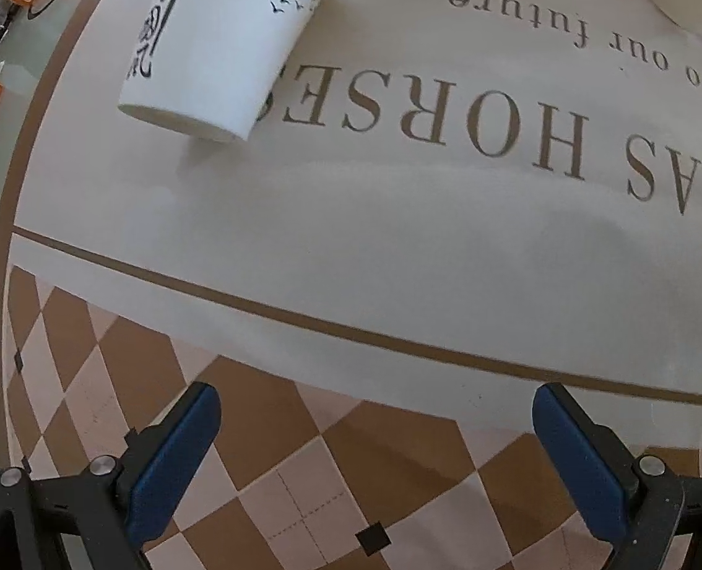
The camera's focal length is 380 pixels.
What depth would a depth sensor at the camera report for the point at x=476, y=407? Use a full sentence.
From the lens, the point at x=476, y=407 is about 12.5 cm away.

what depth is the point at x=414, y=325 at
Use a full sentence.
Relative to the camera, the point at x=414, y=325 sits at a depth of 13.0 cm.

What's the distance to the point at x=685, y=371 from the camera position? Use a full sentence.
Judging by eye, the point at x=685, y=371 is 10.8 cm from the camera.

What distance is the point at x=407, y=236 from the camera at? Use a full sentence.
Judging by eye, the point at x=407, y=236 is 13.1 cm from the camera.

